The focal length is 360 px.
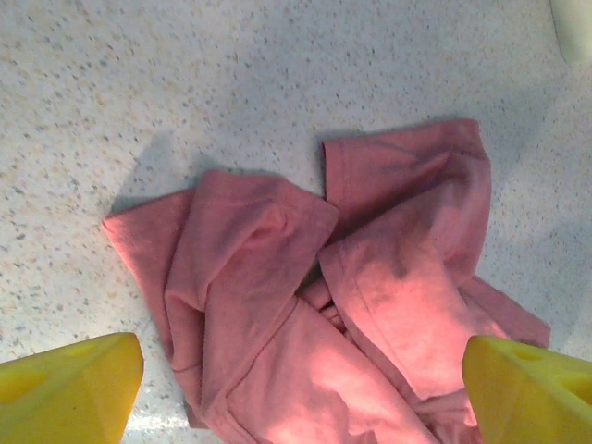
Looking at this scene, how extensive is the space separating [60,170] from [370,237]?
200mm

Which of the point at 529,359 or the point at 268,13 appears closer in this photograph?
the point at 529,359

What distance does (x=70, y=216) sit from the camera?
0.695 feet

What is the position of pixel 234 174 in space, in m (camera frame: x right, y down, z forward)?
(-0.043, -0.033, 0.255)

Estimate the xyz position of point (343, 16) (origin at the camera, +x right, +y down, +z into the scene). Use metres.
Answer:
(0.040, -0.170, 0.296)

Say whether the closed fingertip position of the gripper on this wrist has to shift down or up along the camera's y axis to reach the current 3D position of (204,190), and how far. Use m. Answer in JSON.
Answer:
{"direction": "up", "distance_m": 0.054}

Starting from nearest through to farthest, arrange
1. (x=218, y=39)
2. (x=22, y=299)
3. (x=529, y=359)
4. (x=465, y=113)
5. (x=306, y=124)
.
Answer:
(x=529, y=359) < (x=22, y=299) < (x=218, y=39) < (x=306, y=124) < (x=465, y=113)

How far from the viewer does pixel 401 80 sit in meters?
0.321

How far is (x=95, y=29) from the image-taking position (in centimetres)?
22.0

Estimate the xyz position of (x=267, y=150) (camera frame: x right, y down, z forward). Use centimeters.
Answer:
(-2.1, -5.2, 26.6)

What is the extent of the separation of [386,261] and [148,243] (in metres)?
0.153

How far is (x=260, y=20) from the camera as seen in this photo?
26.5 cm

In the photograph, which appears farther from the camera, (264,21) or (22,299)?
(264,21)

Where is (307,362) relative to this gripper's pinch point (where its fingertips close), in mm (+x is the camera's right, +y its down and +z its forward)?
(7, 61, 150)

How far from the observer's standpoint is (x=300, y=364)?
0.794 feet

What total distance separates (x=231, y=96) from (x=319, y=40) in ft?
0.299

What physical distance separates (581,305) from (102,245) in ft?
1.700

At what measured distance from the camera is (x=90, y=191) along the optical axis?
0.216 meters

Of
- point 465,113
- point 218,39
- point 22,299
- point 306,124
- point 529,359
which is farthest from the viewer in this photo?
point 465,113

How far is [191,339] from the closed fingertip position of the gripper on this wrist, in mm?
149

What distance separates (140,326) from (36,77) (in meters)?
0.160

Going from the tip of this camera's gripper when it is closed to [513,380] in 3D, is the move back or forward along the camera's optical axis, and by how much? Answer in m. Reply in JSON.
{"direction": "back", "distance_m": 0.021}

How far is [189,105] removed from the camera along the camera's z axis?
0.243m

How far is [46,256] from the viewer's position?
0.206 m

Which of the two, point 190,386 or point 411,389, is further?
point 411,389

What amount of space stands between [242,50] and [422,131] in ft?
0.553

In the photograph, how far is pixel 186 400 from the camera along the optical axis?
0.776ft
